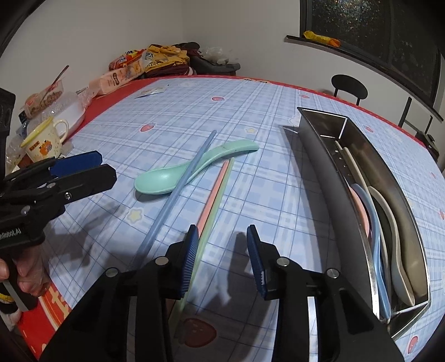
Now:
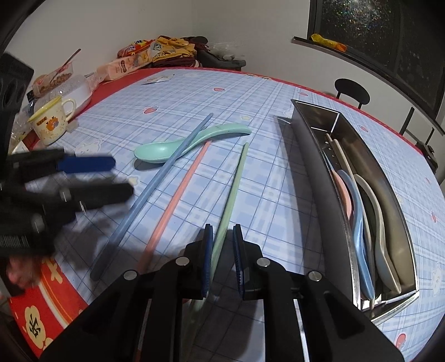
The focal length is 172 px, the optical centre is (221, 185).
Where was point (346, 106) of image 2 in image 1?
[347, 105]
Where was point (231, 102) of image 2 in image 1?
[233, 113]
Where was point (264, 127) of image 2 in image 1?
[271, 141]
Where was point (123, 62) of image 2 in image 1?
[115, 74]
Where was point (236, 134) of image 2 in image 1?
[244, 152]
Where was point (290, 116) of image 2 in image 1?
[296, 124]
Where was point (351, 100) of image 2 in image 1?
[349, 96]
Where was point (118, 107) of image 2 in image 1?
[113, 125]
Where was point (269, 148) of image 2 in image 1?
[280, 164]
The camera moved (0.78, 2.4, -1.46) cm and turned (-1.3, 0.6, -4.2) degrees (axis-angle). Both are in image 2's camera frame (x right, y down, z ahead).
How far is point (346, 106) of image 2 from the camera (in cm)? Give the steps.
Same point in image 1: (347, 105)
Lens distortion: too large to triangulate
Estimated depth ≈ 37.2 cm
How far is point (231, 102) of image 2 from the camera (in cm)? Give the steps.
Same point in image 1: (233, 113)
Lens distortion: too large to triangulate
Estimated depth ≈ 29.5 cm
